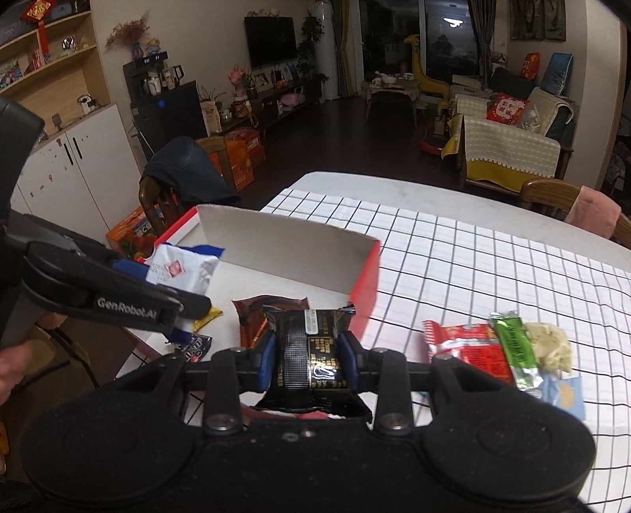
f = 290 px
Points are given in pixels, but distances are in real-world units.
The distance from pixel (450, 178) to pixel (284, 385) is 2.33 m.
The range offset of pixel (413, 162) beyond pixel (100, 88) is 0.94 m.
Judging by eye, pixel (156, 85) is 1.66 m from the camera.
Straight-line distance, pixel (327, 26) to pixel (413, 162): 3.08 m.
Between pixel (327, 26) and pixel (284, 385), the one that lies farther from the camera is pixel (327, 26).
The estimated distance from pixel (156, 85) to pixel (100, 88) is 0.46 m.
The z-distance from the camera to pixel (450, 178) is 2.02 m.
